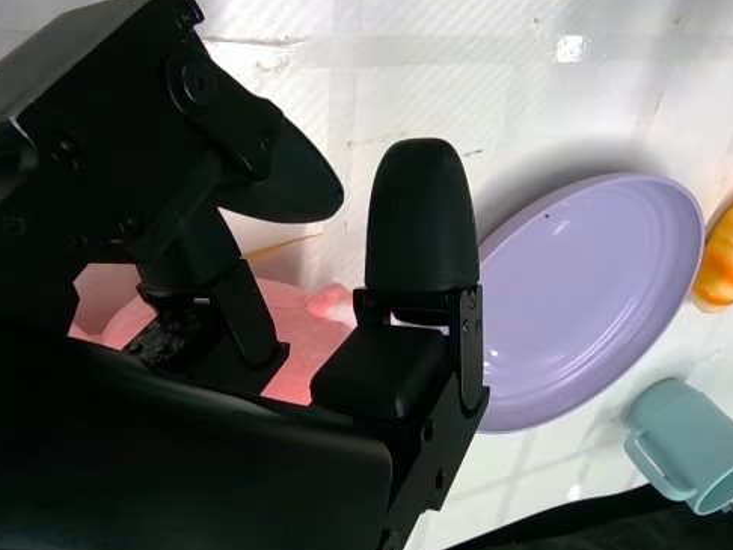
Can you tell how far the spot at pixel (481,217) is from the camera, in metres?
~0.319 m
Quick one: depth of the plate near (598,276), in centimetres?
~37.7 cm
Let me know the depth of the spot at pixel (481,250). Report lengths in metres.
~0.319 m
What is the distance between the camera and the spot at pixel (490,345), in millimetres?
~375 mm
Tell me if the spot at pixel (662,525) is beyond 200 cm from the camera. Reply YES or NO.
NO
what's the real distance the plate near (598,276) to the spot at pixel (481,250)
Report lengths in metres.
~0.106 m
